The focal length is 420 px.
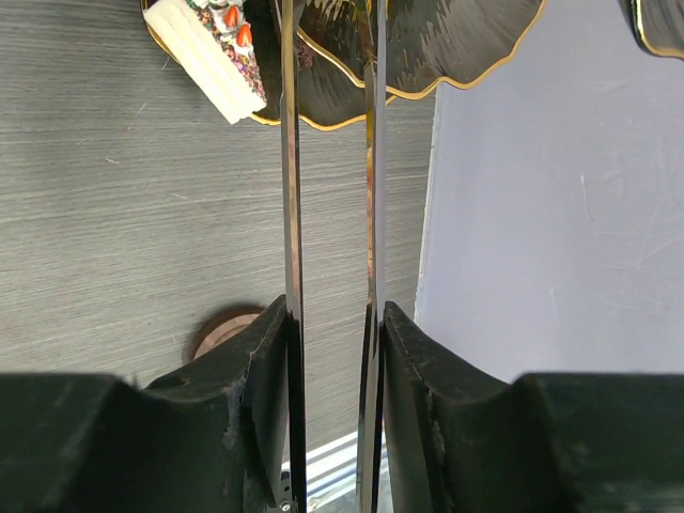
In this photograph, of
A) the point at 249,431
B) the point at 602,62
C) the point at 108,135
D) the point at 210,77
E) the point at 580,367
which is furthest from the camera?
the point at 580,367

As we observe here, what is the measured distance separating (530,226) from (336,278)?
0.19m

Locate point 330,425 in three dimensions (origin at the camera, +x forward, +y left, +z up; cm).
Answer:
(46.1, 1.4, -18.7)

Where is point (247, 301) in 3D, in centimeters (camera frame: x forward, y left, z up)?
(35.7, 8.2, -3.9)

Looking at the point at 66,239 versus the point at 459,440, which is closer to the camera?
the point at 459,440

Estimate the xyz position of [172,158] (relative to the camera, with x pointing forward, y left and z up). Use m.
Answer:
(0.290, 0.119, 0.068)

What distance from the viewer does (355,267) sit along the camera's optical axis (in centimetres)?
40.9

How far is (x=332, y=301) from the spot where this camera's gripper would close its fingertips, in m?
0.26

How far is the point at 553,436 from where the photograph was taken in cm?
3.2

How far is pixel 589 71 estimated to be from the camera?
0.32 meters

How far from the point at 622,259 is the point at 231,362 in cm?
34.5

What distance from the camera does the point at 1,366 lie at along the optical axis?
273 millimetres

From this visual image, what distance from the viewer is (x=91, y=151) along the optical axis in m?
0.26

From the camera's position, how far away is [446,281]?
1.651 feet

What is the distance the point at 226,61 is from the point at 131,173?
106 mm

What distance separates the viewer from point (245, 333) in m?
0.10

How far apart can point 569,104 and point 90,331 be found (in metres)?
0.41

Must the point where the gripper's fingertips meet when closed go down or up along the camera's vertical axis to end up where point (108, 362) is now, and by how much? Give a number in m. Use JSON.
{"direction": "down", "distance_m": 0.062}

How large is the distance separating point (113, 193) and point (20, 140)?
56mm

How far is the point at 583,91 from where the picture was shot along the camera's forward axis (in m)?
0.33

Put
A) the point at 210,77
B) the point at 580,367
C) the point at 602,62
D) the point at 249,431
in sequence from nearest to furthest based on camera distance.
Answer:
1. the point at 249,431
2. the point at 210,77
3. the point at 602,62
4. the point at 580,367

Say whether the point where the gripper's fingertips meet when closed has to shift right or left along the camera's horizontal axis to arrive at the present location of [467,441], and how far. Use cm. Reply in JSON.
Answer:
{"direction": "right", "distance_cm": 1.8}

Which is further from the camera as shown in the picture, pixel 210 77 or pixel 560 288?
pixel 560 288

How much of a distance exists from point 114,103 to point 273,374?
242 mm

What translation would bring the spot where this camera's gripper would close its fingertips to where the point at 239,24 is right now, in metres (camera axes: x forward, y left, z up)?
(0.078, 0.054, 0.145)

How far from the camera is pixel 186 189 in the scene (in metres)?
0.30

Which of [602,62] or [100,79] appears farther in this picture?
[602,62]
